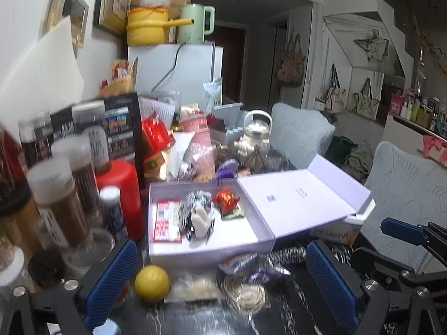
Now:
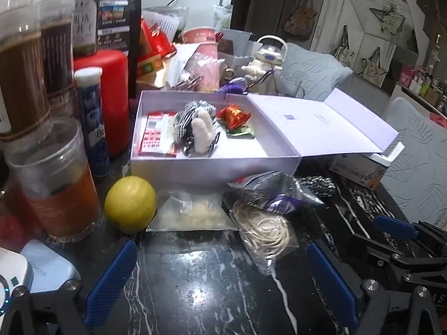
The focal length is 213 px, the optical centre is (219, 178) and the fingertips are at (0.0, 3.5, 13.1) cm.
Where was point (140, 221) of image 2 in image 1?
[159, 295]
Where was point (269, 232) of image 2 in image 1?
[250, 298]
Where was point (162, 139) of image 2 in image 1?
[170, 227]
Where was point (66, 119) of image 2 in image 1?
[100, 229]
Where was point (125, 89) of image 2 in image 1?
[137, 191]
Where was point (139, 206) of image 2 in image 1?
[158, 286]
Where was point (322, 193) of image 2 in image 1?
[297, 260]
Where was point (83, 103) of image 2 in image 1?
[110, 214]
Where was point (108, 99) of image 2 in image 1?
[126, 203]
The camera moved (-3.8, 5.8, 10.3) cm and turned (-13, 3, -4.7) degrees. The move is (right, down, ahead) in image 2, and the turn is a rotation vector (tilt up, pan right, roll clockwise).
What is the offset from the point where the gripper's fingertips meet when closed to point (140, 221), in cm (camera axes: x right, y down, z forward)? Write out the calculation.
In image 1: (159, 295)
Lens distortion: too large to triangulate
Estimated depth ≈ 19.4 cm
Right of the camera ≈ -7.7 cm
Down from the camera ≈ 4.2 cm
From the fingertips = (right, down, depth) − fingertips = (-7.7, 4.2, 19.4) − (0.0, 3.5, 13.1) = (-7.7, 0.7, 6.3) cm
Between the fingers? no
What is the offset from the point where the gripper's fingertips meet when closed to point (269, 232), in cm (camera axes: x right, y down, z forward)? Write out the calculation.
In image 1: (250, 298)
Lens distortion: noticeable, but triangulation still works here
Without the rotation = (250, 298) rotated by (13, -3, 4.7) degrees = (229, 242)
Parallax in x = 229 − 269 = -40 px
Pixels from centre = 229 − 219 = 10 px
Depth = (focal length × move right − pixels from centre × move ahead) / parallax = (213 × (-3.8) − 10 × 10.3) / (-40) = (-809.4 − 103) / (-40) = -912.4 / (-40) = 22.8 cm
Right of the camera ≈ 5.6 cm
Down from the camera ≈ 6.0 cm
From the fingertips = (right, down, depth) − fingertips = (5.6, 6.0, 22.8) − (0.0, 3.5, 13.1) = (5.6, 2.5, 9.7) cm
Between the fingers? no
